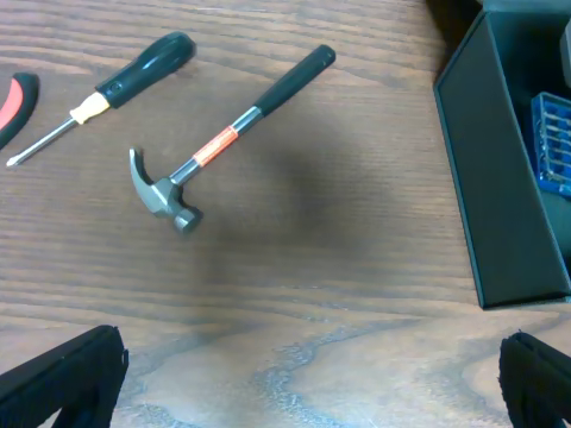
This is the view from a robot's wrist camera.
Q1. Does the surface at (434, 108) sit beyond the 10 centimetres mark from the camera? Answer yes or no.
A1. Yes.

Q2. Please tell me the depth of the surface at (101, 201) as seen from the camera. Tell me briefly.
A2. About 26.5 centimetres from the camera.

Q3. Which of the surface at (6, 263) and the surface at (25, 64) is at the front, depth-wise? Tell me briefly.
A3. The surface at (6, 263) sits closer.

